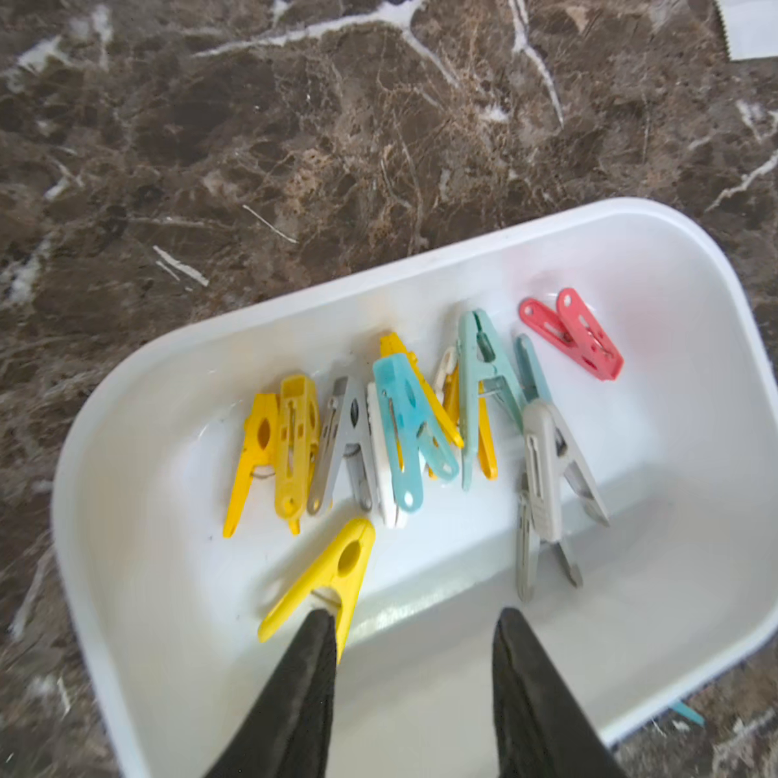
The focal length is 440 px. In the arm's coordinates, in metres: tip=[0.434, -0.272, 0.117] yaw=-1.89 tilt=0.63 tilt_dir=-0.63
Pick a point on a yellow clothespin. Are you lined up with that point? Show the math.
Yellow clothespin: pixel (328, 579)
Where the gripper would land if lowered vertically: (366, 546)
Offset right in the picture: about -0.016 m
Offset up in the picture: about -0.010 m
Picture right, in the arm's axes = (cos(yaw), sin(yaw)) = (cos(-1.89), sin(-1.89)) = (-0.314, -0.949)
Picture up, in the arm's axes = (-sin(yaw), cos(yaw)) = (0.949, -0.314)
Move = offset right * picture right + offset up * picture up = -0.016 * (-0.314, -0.949) + (-0.010) * (0.949, -0.314) = (-0.004, 0.018) m
Target = tip + move = (0.434, -0.272) + (-0.004, 0.018) = (0.430, -0.254) m
Distance to move = sqrt((-0.004)^2 + 0.018^2) = 0.018 m
Lined up (within 0.02 m)? 0.018 < 0.02, so yes
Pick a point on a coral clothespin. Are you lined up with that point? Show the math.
Coral clothespin: pixel (572, 334)
Where the gripper would land if lowered vertically: (366, 546)
Offset right in the picture: about 0.093 m
Offset up in the picture: about 0.086 m
Picture right, in the arm's axes = (cos(yaw), sin(yaw)) = (cos(-1.89), sin(-1.89)) = (-0.314, -0.949)
Picture up, in the arm's axes = (-sin(yaw), cos(yaw)) = (0.949, -0.314)
Move = offset right * picture right + offset up * picture up = 0.093 * (-0.314, -0.949) + 0.086 * (0.949, -0.314) = (0.052, -0.115) m
Target = tip + move = (0.434, -0.272) + (0.052, -0.115) = (0.486, -0.387) m
Distance to move = sqrt(0.052^2 + (-0.115)^2) = 0.126 m
Lined up (within 0.02 m)? 0.126 >= 0.02, so no
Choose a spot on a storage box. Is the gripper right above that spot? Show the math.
Storage box: pixel (707, 323)
Where the gripper would land if lowered vertically: (366, 546)
Offset right in the picture: about 0.135 m
Offset up in the picture: about 0.085 m
Picture right, in the arm's axes = (cos(yaw), sin(yaw)) = (cos(-1.89), sin(-1.89)) = (-0.314, -0.949)
Picture up, in the arm's axes = (-sin(yaw), cos(yaw)) = (0.949, -0.314)
Move = offset right * picture right + offset up * picture up = 0.135 * (-0.314, -0.949) + 0.085 * (0.949, -0.314) = (0.038, -0.155) m
Target = tip + move = (0.434, -0.272) + (0.038, -0.155) = (0.472, -0.427) m
Distance to move = sqrt(0.038^2 + (-0.155)^2) = 0.160 m
Lined up (within 0.02 m)? 0.160 >= 0.02, so no
